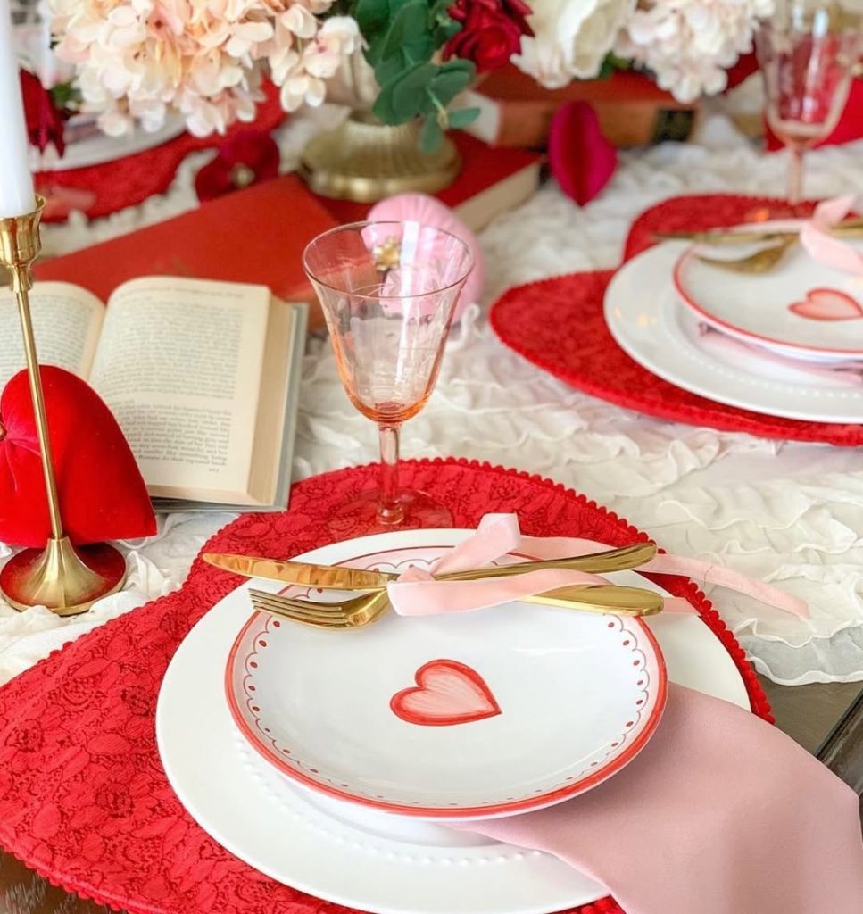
[INFO] viewer distance to the heart-patterned salad plate at 448,700: 0.864m.
[INFO] depth reading for the gold knife at 383,579: 0.910m.
[INFO] the gold knife at 383,579 - width: 0.022m.
[INFO] the gold knife at 383,579 or the pink glass goblet at 387,343 larger: The gold knife.
[INFO] the gold fork at 381,602 estimated length: 0.198m.
